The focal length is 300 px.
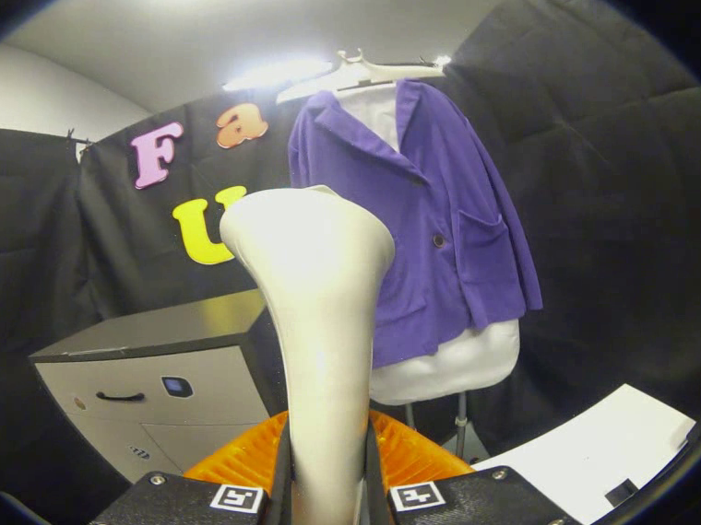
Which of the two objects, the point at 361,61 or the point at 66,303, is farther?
the point at 66,303

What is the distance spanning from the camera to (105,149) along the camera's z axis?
94.7cm

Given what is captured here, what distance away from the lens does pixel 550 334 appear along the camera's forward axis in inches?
33.02

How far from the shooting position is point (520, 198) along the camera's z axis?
0.927 meters

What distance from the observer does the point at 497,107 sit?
89.4 centimetres

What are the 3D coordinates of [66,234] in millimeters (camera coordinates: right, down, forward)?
(-1139, -164, 818)

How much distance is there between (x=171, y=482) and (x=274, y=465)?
0.038 metres

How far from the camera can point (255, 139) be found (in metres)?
1.045

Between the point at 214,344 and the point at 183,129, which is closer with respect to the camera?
the point at 214,344

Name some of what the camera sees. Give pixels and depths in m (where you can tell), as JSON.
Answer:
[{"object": "thin metal pole", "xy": [461, 423]}, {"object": "white hanger", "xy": [358, 73]}, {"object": "white tabletop", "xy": [593, 455]}, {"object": "purple jacket", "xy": [436, 215], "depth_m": 0.477}, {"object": "cream-white garment steamer", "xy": [316, 326], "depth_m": 0.115}, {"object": "grey drawer cabinet", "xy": [160, 372], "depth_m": 0.303}]

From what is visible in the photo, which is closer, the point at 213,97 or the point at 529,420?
the point at 529,420

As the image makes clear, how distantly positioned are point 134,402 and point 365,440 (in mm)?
415

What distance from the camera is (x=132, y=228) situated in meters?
0.975

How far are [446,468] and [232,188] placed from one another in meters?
1.146

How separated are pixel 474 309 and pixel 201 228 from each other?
97.7 cm

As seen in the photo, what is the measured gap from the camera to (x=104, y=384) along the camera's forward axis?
0.307m

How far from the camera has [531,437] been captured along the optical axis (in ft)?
2.780

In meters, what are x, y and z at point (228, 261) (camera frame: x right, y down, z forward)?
(-0.442, -0.010, 1.036)
